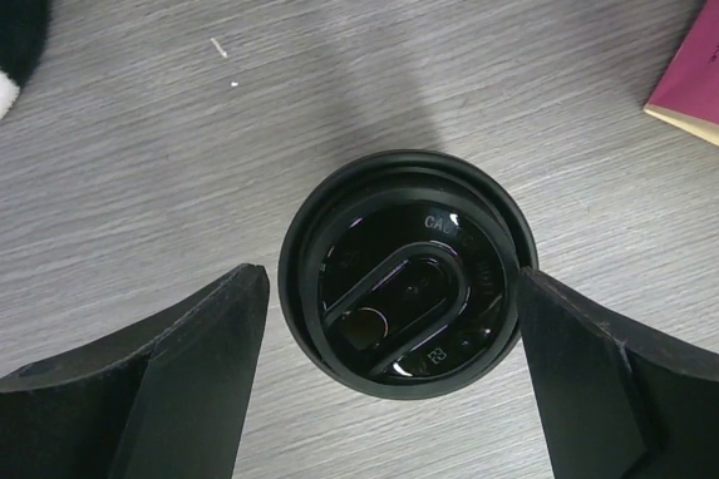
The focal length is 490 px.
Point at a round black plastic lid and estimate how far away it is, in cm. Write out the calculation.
Location: (405, 252)
Edges: (374, 393), (436, 153)
Size in the image = sqrt((436 - 374)**2 + (393 - 153)**2) = 248 px
Physical size ~ 7.9 cm
Depth = focal length * physical size / size in the image = 490 * 7.9 / 248 = 15.6 cm
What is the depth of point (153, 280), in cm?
25.5
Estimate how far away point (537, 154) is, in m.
0.254
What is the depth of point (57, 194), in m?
0.243
